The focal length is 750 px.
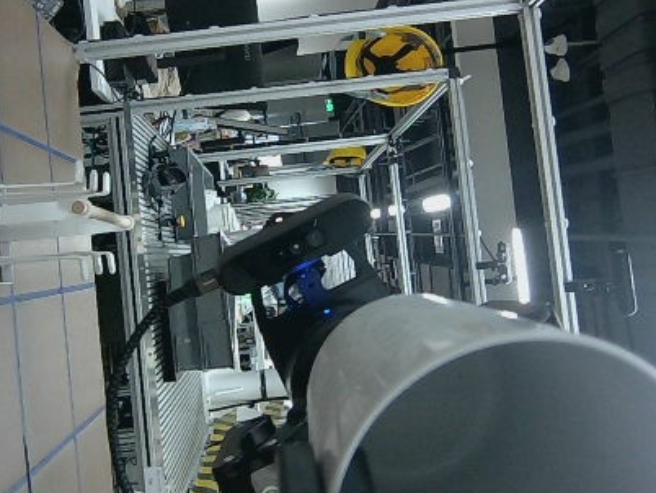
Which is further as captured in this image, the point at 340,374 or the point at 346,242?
the point at 346,242

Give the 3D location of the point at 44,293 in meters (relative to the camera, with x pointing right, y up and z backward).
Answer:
(-0.440, -0.073, -1.146)

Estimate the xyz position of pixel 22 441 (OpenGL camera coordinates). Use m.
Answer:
(-0.412, -0.263, -0.997)

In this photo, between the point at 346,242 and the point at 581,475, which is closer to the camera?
the point at 581,475

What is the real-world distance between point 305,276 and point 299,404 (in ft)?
0.262

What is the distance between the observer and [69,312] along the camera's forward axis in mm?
1273

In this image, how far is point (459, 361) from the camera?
22.1 centimetres

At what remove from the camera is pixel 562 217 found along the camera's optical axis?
152.3cm

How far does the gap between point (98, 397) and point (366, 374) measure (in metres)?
1.368

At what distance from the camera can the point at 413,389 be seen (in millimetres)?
222

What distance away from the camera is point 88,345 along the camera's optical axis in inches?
54.80

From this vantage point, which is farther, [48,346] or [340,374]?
[48,346]

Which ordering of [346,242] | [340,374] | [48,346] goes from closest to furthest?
[340,374]
[346,242]
[48,346]

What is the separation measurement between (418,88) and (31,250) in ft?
4.817

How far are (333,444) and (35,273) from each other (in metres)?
1.053

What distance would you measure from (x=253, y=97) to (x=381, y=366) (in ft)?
6.815

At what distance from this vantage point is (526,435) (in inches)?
8.30

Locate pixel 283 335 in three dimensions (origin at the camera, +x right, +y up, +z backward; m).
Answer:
(-0.022, -0.044, -0.372)

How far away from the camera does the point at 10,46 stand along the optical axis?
1.084 metres

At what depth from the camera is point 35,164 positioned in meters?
1.154

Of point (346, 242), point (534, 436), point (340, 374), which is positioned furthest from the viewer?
point (346, 242)

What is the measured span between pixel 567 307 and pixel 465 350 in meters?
1.443

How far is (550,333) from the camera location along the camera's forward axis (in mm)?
156
